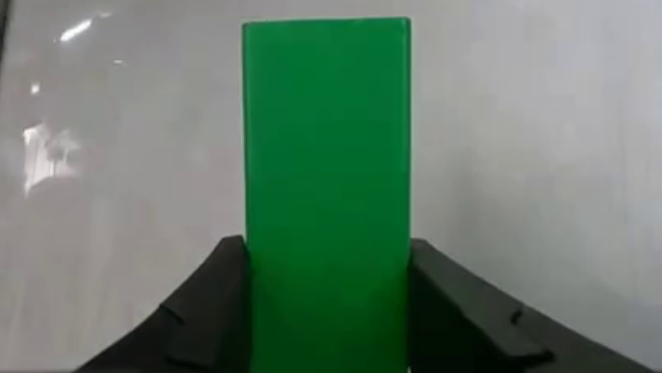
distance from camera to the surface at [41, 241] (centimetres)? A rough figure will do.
33
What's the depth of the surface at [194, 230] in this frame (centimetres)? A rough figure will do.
25
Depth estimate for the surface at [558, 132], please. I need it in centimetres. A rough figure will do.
16
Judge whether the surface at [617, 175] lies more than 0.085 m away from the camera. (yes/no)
yes
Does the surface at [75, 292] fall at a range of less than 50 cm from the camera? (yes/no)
yes
